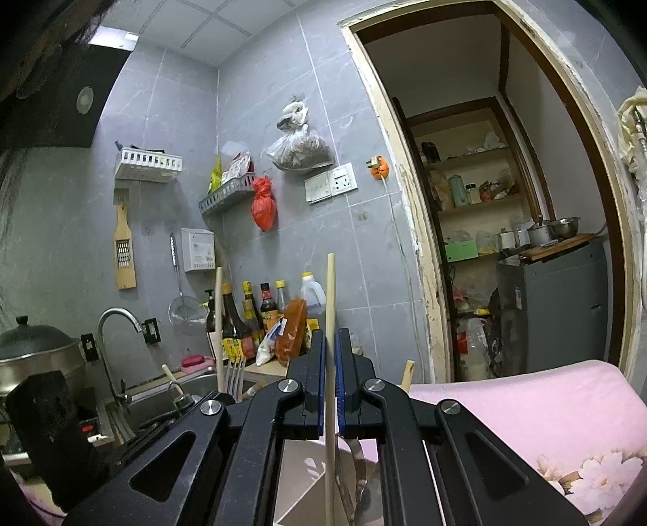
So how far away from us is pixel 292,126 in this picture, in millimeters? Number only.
684
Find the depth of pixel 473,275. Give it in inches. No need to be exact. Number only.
65
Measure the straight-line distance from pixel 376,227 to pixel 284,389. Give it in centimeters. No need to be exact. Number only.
64
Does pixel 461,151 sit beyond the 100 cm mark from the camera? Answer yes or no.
Yes.
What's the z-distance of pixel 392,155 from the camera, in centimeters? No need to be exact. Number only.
63
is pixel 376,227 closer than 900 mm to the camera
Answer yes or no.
Yes.
